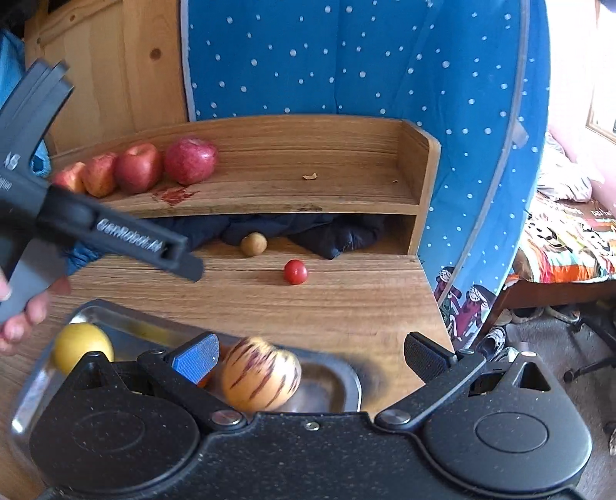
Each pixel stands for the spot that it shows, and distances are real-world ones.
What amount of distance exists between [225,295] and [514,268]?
95.4 centimetres

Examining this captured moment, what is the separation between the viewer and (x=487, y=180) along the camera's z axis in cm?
31.9

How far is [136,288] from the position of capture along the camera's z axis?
0.28 meters

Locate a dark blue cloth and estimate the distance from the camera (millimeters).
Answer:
(327, 230), 322 millimeters

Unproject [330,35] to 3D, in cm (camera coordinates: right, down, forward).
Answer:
(2.2, -27.0, 25.9)

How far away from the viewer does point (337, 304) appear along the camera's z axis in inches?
10.72

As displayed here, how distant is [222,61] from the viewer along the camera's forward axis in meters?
0.28

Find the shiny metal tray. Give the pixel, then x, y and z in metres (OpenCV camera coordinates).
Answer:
(346, 378), at (0.026, 0.083, 0.196)

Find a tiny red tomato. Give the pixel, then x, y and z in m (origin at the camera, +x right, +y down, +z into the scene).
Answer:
(295, 272), at (-0.016, 0.007, 0.289)

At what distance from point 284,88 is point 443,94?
0.644ft

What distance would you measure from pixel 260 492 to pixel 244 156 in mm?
377

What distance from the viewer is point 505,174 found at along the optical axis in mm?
299

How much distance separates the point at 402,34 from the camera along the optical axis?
247 mm

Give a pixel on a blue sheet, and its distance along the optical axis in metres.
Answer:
(346, 61), 0.285 metres

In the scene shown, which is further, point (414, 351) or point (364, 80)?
point (364, 80)

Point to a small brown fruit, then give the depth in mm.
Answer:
[253, 244], 316 mm

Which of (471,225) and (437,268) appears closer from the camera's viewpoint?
(471,225)

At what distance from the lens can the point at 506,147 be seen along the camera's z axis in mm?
277

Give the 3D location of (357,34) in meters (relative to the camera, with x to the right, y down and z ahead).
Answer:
(0.055, -0.274, 0.256)

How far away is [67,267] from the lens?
296 mm

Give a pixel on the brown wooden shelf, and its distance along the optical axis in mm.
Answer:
(308, 192), 305 mm

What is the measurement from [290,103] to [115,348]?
1.127ft
